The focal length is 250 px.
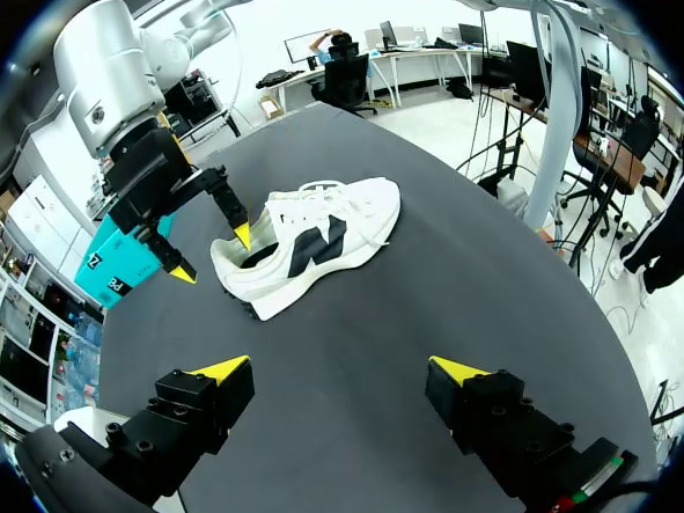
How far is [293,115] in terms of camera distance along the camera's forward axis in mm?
917

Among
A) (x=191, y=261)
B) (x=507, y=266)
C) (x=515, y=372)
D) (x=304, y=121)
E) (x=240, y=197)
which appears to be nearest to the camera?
(x=515, y=372)

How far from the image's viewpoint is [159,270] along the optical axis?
0.48 m

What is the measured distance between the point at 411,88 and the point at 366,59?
1.76 metres

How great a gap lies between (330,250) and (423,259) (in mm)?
126

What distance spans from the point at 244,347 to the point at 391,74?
149.02 inches

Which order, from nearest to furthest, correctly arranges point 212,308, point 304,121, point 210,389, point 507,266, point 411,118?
point 210,389, point 507,266, point 212,308, point 304,121, point 411,118

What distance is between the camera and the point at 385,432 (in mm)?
203

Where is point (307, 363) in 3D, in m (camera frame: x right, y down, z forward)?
(-0.042, 0.128, 0.273)

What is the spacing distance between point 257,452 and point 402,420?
176 millimetres

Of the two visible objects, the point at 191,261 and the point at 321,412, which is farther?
the point at 191,261

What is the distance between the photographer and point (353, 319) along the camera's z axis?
296 millimetres

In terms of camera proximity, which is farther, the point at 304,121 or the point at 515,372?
the point at 304,121

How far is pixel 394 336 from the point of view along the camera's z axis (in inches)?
10.58

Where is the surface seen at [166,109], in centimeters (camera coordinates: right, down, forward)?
(-189.5, -163.5, 177.4)

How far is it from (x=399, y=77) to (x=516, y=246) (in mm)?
3863

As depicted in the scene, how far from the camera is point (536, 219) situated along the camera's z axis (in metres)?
0.67

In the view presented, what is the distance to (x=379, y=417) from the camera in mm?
215

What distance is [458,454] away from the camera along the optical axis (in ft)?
0.54

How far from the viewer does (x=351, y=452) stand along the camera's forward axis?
0.20 metres

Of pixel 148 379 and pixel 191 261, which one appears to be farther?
pixel 191 261

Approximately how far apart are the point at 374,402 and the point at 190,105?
2.76m

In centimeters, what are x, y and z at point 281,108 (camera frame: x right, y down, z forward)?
(-65.8, -165.0, 229.5)
